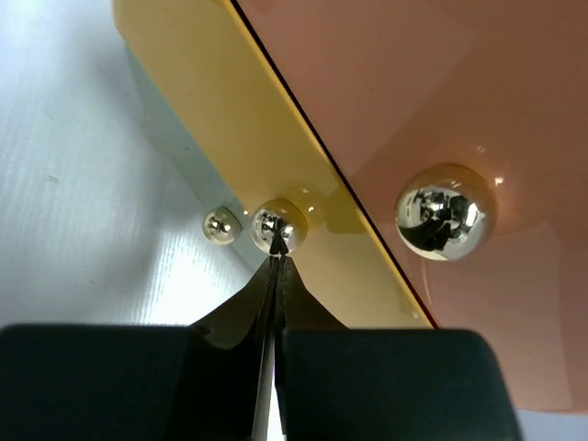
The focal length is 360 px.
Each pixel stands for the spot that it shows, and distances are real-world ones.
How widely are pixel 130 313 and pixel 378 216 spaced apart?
0.644 feet

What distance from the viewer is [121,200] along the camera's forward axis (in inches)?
9.41

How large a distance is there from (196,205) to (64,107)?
0.102 m

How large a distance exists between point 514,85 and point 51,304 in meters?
0.254

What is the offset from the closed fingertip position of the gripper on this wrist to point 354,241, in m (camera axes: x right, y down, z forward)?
(0.028, -0.011, -0.020)

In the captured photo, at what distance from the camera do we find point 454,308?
0.387ft

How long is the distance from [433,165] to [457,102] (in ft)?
0.054

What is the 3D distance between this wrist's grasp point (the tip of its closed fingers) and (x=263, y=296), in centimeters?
4.9

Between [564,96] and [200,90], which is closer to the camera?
[564,96]

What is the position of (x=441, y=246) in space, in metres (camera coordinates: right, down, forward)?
(0.033, 0.005, 0.081)

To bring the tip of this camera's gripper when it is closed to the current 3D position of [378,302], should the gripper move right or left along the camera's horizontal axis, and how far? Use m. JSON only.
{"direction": "right", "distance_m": 0.040}

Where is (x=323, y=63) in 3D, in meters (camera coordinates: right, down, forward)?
(0.008, -0.041, 0.091)

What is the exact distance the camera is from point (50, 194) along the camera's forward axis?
0.219 metres

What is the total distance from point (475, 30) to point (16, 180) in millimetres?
246

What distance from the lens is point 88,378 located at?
31 millimetres

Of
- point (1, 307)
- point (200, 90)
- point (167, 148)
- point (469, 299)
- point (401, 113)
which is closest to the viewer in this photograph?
point (401, 113)

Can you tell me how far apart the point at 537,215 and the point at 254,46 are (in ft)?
0.282

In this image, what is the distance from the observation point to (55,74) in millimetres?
222

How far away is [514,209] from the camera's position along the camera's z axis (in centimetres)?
8.0

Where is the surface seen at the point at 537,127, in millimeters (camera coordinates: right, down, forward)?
(46, -19, 67)

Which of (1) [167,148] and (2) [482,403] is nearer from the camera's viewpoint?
(2) [482,403]

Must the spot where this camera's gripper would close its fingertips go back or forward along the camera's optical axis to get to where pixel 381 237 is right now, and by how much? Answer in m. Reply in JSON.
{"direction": "back", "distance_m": 0.026}

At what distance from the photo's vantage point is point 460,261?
10.2 centimetres

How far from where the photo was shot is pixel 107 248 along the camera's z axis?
23.4 cm

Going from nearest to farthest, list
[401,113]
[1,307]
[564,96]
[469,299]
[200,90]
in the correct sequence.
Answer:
[564,96]
[401,113]
[469,299]
[200,90]
[1,307]

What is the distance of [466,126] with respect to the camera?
76mm

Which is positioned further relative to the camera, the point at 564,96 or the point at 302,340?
the point at 564,96
